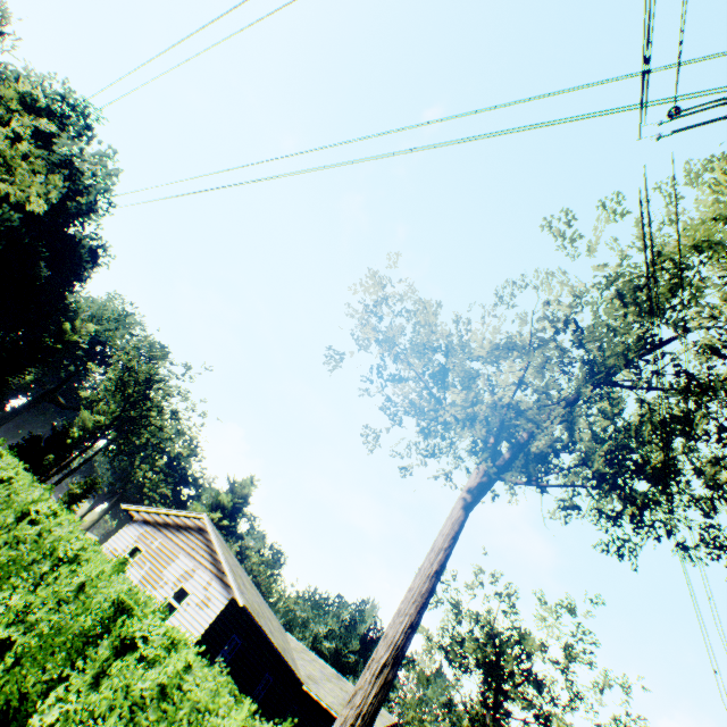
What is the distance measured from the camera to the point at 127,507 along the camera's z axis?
23.9 m

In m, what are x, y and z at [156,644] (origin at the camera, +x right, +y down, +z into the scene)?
(-3.35, 4.54, 5.87)

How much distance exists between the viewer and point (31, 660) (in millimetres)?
5844

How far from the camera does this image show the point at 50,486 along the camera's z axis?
11.3 meters

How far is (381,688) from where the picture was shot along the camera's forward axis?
23.2ft

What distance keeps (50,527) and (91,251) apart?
65.2 m

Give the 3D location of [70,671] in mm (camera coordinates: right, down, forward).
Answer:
(-4498, 4743, 5590)

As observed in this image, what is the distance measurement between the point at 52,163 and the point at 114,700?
2696 inches

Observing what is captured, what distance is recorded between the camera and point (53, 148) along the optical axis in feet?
173

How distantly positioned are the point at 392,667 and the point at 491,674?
32.7 meters

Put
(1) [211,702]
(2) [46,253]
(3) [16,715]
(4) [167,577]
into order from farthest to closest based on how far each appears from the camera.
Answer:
(2) [46,253]
(4) [167,577]
(3) [16,715]
(1) [211,702]

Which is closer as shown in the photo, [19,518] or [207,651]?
[19,518]

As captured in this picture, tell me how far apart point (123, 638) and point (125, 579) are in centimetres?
98

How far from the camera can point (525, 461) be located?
889 centimetres

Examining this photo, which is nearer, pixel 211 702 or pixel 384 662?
pixel 211 702

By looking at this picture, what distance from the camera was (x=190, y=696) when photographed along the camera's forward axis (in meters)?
5.09

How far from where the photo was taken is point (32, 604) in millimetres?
6867

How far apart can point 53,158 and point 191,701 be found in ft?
207

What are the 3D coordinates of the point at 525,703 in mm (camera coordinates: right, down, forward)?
(12879, 27069, 28922)

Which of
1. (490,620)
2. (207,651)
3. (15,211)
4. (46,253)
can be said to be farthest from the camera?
(46,253)

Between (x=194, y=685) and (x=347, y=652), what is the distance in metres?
72.0

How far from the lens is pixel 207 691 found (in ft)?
17.0

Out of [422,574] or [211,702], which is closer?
[211,702]
